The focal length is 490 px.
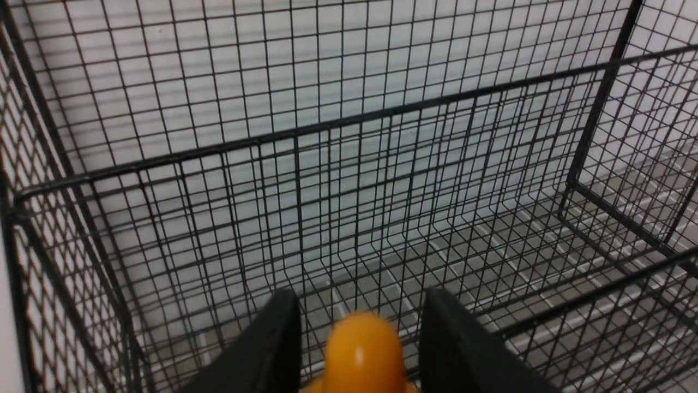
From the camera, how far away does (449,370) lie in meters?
0.092

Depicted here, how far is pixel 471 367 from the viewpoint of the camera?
0.265 ft

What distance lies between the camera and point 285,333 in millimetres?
94

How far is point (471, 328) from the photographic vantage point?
3.74 inches

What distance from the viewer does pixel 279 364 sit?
0.089 m

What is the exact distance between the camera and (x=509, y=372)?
0.079m

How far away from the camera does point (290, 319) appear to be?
100 millimetres

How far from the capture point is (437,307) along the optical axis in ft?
0.341
